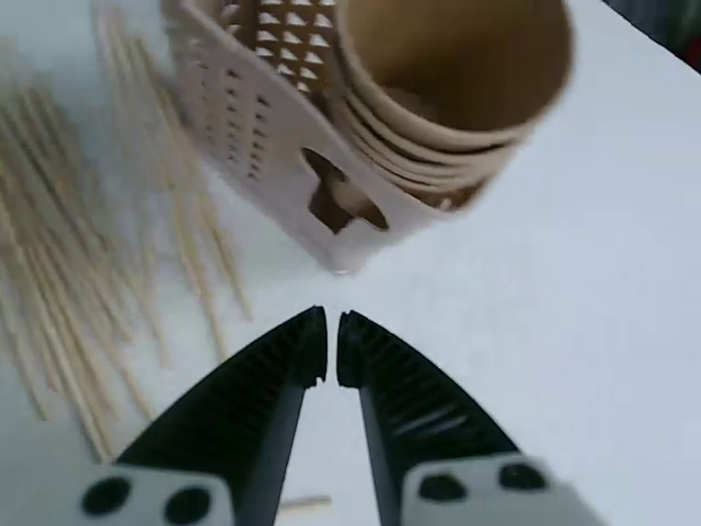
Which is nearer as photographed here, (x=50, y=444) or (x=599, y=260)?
(x=50, y=444)

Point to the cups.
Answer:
[455, 77]

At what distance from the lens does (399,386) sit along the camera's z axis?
0.348 feet

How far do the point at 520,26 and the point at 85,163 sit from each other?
25.7 cm

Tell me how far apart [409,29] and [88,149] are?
21.7 centimetres

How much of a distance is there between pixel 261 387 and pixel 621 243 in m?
0.358

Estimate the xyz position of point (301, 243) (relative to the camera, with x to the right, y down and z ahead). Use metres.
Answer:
(-0.038, -0.013, 0.321)

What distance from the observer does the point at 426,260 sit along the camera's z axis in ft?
1.115

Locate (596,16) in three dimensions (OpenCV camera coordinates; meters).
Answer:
(0.204, -0.213, 0.428)

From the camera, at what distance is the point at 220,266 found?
30.7 centimetres

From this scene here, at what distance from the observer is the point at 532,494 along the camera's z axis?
75 mm

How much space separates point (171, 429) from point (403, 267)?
0.832ft

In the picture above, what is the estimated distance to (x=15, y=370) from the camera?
0.269 m

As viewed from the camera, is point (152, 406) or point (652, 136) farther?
point (652, 136)

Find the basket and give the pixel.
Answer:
(257, 122)

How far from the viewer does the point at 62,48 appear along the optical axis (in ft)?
1.021

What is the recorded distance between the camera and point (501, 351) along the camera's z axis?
33.9cm

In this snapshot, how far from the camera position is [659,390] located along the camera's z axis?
1.187 feet
